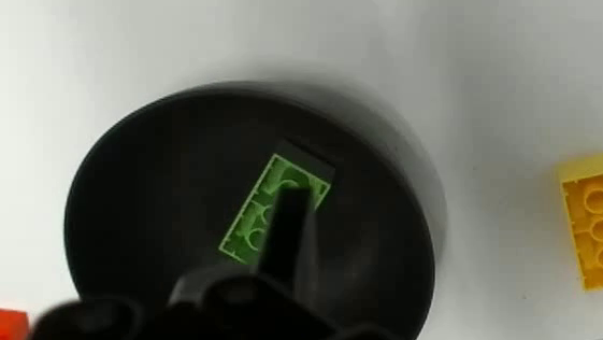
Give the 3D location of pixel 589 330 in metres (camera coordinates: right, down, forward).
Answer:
(0.154, 0.086, 0.409)

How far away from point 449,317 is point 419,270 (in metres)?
0.085

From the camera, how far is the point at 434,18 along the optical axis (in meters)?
0.364

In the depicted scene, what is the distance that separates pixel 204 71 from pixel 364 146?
0.111 metres

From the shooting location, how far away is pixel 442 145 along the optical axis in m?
0.387

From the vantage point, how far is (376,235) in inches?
15.27

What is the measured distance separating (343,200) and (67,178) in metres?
0.154

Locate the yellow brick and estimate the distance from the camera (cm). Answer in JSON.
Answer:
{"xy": [602, 228], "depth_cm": 38.0}

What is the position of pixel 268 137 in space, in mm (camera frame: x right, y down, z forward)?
(-16, -16, 394)

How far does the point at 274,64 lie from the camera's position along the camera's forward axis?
0.390 metres

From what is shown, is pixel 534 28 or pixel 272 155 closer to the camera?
pixel 534 28

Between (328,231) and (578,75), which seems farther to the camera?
(328,231)

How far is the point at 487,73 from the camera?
368 millimetres

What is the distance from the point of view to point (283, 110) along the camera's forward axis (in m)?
0.358

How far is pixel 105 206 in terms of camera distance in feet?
1.280

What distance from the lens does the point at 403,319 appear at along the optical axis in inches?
14.59

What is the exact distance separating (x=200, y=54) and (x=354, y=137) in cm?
10.9

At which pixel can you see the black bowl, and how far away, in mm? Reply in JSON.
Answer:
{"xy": [152, 181], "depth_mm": 405}
